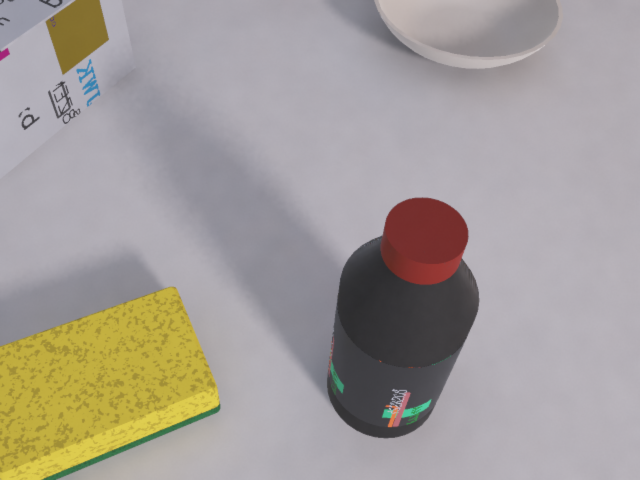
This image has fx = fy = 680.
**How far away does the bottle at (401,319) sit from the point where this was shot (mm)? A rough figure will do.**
252 mm

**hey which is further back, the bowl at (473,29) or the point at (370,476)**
The bowl at (473,29)

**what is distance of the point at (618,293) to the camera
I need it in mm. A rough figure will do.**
387 mm

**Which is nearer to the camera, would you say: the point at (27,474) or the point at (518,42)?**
The point at (27,474)

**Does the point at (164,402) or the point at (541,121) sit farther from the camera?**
The point at (541,121)

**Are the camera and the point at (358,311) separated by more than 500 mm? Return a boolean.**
False

